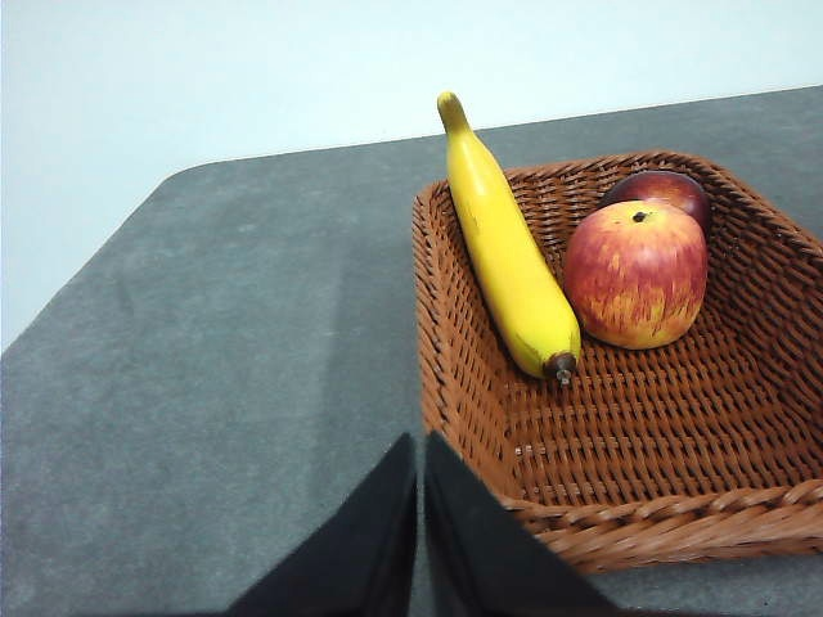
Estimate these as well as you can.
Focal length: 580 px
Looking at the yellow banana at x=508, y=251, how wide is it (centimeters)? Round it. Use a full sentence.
Width-wise, the yellow banana at x=508, y=251 comes in at 4 centimeters.
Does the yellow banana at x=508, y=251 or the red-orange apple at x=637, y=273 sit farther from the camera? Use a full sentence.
Between the red-orange apple at x=637, y=273 and the yellow banana at x=508, y=251, the one that lies farther from the camera is the yellow banana.
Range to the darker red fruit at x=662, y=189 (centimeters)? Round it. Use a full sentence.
The distance from the camera to the darker red fruit at x=662, y=189 is 33 centimeters.
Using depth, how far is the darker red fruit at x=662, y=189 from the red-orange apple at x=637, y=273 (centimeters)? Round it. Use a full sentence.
The darker red fruit at x=662, y=189 and the red-orange apple at x=637, y=273 are 8 centimeters apart.
